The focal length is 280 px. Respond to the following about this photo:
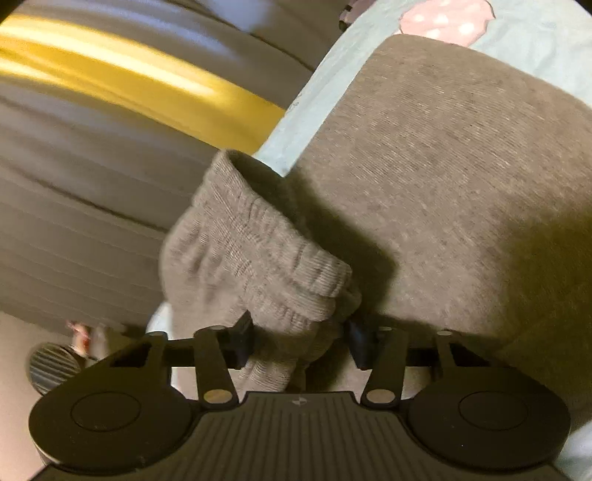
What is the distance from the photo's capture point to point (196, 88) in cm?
86.4

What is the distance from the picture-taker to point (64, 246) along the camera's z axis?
106.4 centimetres

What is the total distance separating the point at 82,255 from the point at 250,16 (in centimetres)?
137.5

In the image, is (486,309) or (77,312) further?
(77,312)

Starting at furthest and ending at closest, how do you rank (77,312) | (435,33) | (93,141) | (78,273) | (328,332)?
(77,312)
(78,273)
(93,141)
(435,33)
(328,332)

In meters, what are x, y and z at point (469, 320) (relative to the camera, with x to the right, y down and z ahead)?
(0.068, 0.027, 0.093)

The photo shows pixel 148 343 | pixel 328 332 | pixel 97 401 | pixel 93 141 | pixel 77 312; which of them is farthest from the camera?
pixel 77 312

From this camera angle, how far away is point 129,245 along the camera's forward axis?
1.178m

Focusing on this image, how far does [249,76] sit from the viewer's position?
34.08 inches

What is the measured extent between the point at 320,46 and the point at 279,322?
1.140 meters

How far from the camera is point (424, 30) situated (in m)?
0.180

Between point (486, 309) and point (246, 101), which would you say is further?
point (246, 101)

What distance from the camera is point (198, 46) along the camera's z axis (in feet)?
2.442

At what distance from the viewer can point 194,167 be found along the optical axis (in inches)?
41.86

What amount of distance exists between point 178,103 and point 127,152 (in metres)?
0.291

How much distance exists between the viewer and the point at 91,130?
2.654ft

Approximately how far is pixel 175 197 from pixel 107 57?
705mm

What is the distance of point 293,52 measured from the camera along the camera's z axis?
86.6cm

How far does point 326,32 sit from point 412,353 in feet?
3.893

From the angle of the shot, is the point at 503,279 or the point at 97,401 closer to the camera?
the point at 97,401

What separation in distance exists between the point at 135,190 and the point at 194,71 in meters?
0.557

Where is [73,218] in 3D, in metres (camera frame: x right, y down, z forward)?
(-1.087, -0.158, 0.992)

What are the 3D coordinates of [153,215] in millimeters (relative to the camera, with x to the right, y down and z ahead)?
(-659, -166, 1120)
